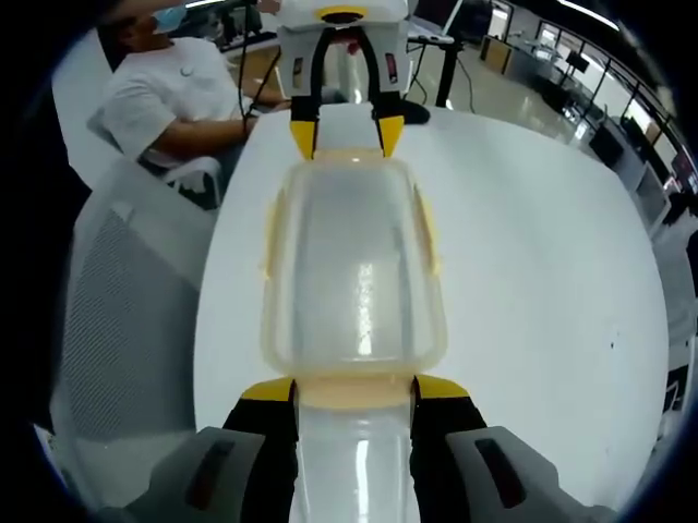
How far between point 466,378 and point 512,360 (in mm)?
60

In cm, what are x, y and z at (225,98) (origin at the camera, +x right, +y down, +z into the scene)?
(-38.2, -50.7, 47.1)

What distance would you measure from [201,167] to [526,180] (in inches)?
27.94

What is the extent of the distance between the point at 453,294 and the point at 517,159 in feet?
1.02

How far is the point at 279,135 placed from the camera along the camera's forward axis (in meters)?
0.33

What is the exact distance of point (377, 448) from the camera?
0.537 feet

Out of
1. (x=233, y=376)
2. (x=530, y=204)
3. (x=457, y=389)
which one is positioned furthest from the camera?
(x=530, y=204)

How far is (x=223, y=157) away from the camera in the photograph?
494mm

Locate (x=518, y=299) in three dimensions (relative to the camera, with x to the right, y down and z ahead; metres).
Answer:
(0.189, 0.036, 0.213)

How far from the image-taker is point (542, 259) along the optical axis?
0.755 ft

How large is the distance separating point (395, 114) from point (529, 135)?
46.1 cm

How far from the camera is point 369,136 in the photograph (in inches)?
12.46

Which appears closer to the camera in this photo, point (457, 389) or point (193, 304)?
point (457, 389)

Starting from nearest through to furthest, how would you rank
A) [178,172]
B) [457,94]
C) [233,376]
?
[233,376] → [178,172] → [457,94]

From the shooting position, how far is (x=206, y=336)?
0.21m

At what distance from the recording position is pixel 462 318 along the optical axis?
0.684ft

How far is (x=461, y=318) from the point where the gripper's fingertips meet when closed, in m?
0.13

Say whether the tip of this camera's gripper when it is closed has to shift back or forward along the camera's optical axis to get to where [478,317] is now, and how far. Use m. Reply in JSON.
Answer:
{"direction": "forward", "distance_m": 0.080}

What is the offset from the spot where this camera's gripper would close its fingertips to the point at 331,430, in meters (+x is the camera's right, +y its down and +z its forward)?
(-0.031, 0.094, 0.044)

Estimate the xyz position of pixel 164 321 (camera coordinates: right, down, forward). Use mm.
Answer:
(-211, 61, 189)

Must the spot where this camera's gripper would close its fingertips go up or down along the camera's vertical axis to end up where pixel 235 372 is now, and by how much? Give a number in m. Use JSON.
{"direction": "down", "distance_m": 0.050}

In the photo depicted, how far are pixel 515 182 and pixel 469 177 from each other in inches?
3.60

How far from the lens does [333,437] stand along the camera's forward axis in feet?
0.56

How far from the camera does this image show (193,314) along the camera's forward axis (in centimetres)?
23.0

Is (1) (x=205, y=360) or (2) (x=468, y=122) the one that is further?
(2) (x=468, y=122)

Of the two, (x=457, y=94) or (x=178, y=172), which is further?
(x=457, y=94)

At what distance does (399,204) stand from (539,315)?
0.21 m
